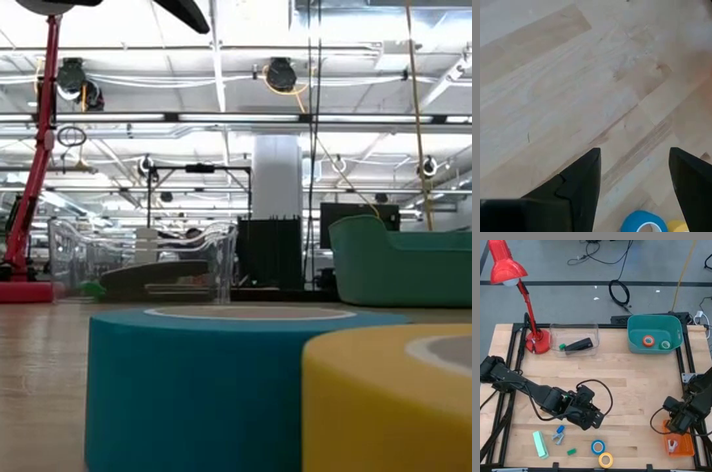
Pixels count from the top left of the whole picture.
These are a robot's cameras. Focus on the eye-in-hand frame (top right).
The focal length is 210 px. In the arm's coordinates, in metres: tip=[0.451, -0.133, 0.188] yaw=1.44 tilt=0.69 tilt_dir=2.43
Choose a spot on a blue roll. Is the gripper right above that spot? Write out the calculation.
Blue roll: pixel (643, 222)
Spot straight below the gripper: (564, 159)
Offset right in the picture ≈ 0.100 m
Offset up in the picture ≈ -0.082 m
Picture right, in the arm's axes = (cos(yaw), sin(yaw)) = (cos(1.44), sin(1.44)) = (0.130, 0.991)
Picture up, in the arm's axes = (-sin(yaw), cos(yaw)) = (-0.991, 0.130)
Move = offset right * picture right + offset up * picture up = 0.100 * (0.130, 0.991) + (-0.082) * (-0.991, 0.130) = (0.094, 0.088) m
Goal = tip + move = (0.451, -0.133) + (0.094, 0.088) = (0.545, -0.045) m
Length of the move = sqrt(0.094^2 + 0.088^2) = 0.129 m
Lined up (within 0.02 m)? 0.129 >= 0.02, so no
